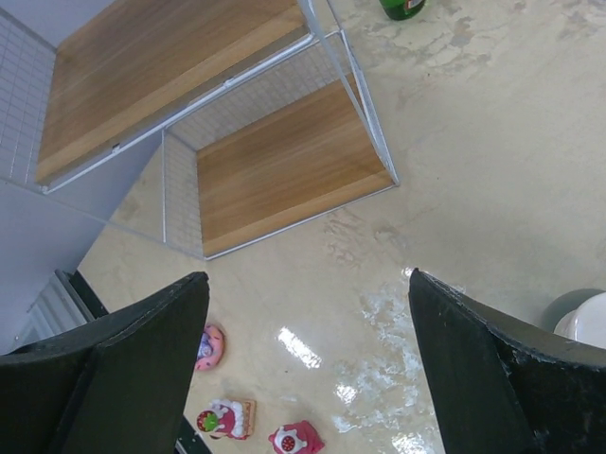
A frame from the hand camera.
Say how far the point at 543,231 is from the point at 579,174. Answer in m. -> 0.070 m
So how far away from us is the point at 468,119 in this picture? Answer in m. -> 0.447 m
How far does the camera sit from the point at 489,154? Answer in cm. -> 42.4 cm
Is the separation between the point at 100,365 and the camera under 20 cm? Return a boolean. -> True
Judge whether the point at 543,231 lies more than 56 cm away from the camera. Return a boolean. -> False
